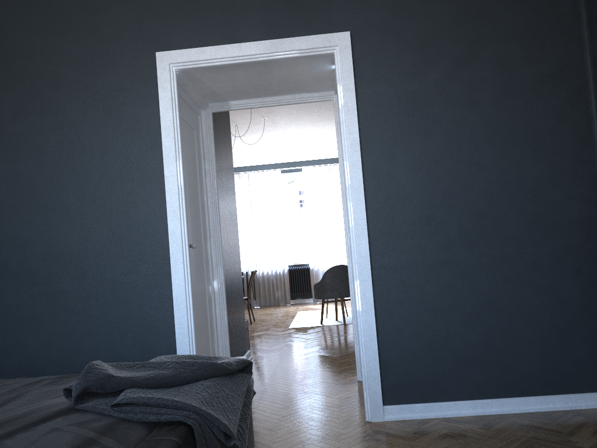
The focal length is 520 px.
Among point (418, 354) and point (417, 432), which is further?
point (418, 354)

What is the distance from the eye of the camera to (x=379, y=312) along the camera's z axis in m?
3.01

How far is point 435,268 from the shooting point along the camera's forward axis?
2.99m

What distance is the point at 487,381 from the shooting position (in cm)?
295

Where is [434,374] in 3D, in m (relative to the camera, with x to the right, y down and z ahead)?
(0.78, 0.82, 2.97)

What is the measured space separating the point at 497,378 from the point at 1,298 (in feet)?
9.81

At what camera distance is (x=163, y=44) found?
3.16 metres

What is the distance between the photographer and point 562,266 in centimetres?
295

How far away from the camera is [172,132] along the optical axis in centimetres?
310

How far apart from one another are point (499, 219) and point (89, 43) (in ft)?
8.82

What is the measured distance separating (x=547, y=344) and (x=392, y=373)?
2.92 ft

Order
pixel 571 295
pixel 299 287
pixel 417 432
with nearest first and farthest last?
pixel 417 432 → pixel 571 295 → pixel 299 287

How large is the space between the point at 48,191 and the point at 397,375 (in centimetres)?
237

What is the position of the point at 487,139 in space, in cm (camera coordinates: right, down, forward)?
(110, -54, 300)

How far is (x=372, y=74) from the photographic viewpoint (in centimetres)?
306

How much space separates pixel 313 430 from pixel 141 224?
5.15ft

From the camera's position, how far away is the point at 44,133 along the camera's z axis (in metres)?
3.18

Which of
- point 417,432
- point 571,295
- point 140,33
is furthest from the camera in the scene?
point 140,33

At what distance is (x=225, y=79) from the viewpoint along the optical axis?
3560mm

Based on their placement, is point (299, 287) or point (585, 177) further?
point (299, 287)

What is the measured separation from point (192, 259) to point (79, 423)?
2239 mm

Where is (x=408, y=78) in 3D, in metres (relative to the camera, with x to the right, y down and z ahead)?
(0.65, -0.91, 3.05)
